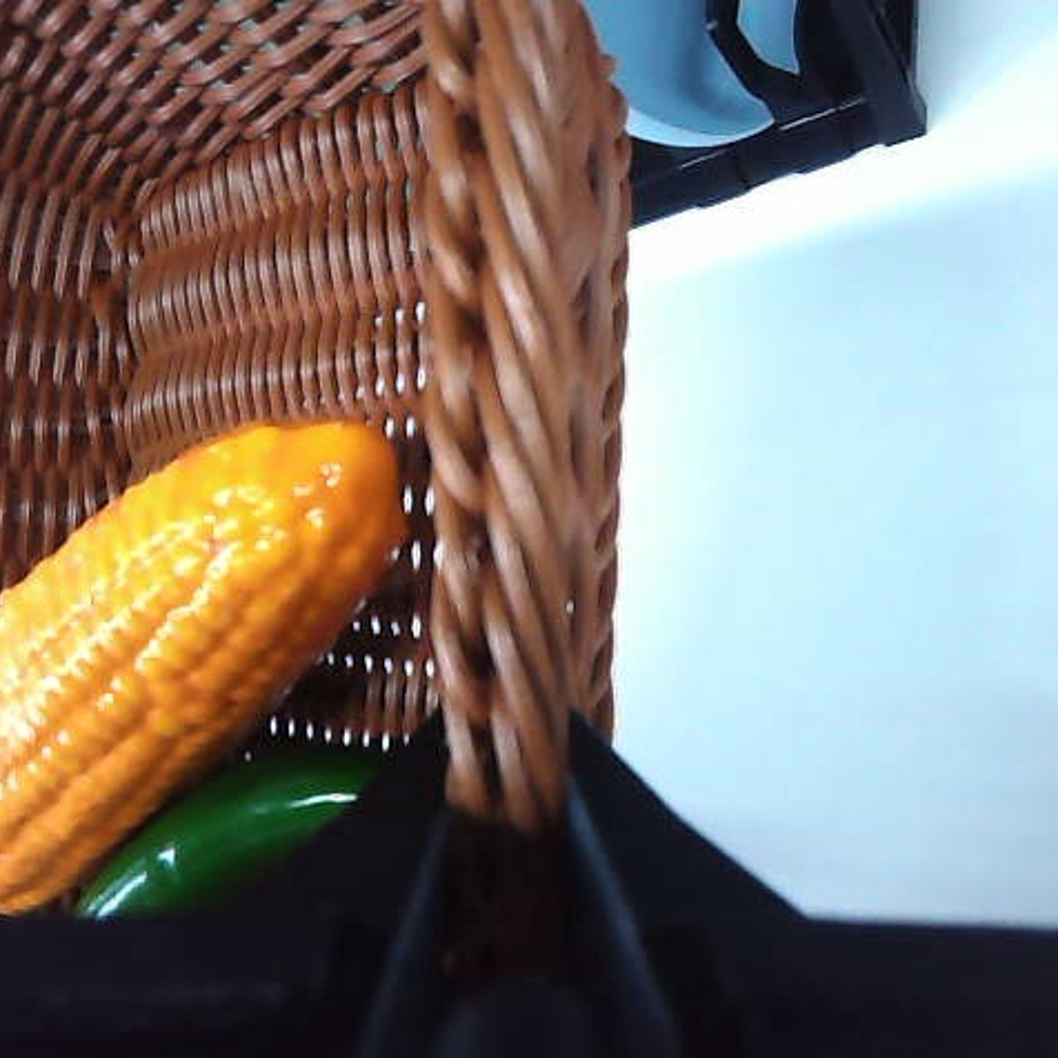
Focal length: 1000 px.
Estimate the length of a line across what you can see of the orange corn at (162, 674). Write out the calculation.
True size ≈ 4.3 cm
Edges: (58, 554), (228, 751)
Size in pixels = √((228 − 58)² + (751 − 554)²) = 260 px
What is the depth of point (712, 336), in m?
0.421
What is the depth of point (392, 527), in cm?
15.3
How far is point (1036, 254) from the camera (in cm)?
34.5
